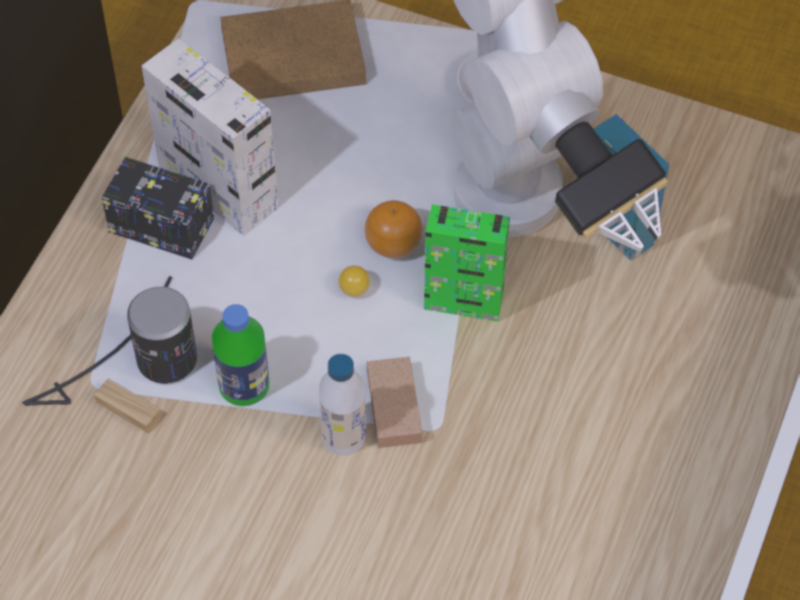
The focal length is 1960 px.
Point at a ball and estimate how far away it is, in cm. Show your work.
Position in the image: (354, 281)
Opposite edges: (338, 281), (369, 281)
Size in pixels = 369 − 338 = 31 px
True size ≈ 3.8 cm
Depth = focal length × true size ÷ size in pixels = 1960 × 3.8 ÷ 31 = 240.3 cm
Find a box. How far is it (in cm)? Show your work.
Position in the image: (394, 402)
Opposite edges: (372, 405), (416, 398)
Size in pixels = √((416 − 372)² + (405 − 398)²) = 45 px
True size ≈ 5.2 cm
Depth = focal length × true size ÷ size in pixels = 1960 × 5.2 ÷ 45 = 226.5 cm
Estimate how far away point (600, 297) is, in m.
2.438
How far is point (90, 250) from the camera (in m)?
2.474
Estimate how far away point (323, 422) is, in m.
2.273
